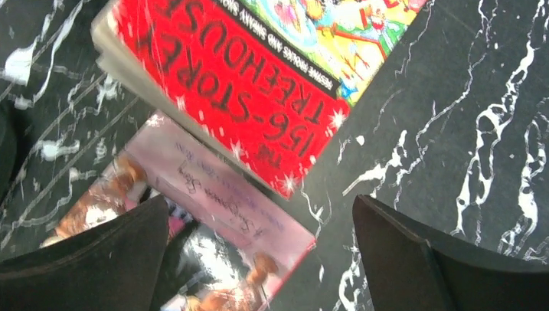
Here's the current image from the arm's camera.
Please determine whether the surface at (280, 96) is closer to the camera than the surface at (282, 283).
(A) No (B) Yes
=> B
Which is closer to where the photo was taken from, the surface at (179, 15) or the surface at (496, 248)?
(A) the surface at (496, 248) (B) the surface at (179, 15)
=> B
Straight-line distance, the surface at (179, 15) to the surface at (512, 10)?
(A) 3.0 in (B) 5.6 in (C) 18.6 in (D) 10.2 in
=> D
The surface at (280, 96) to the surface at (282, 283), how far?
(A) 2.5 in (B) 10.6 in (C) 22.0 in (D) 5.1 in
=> D
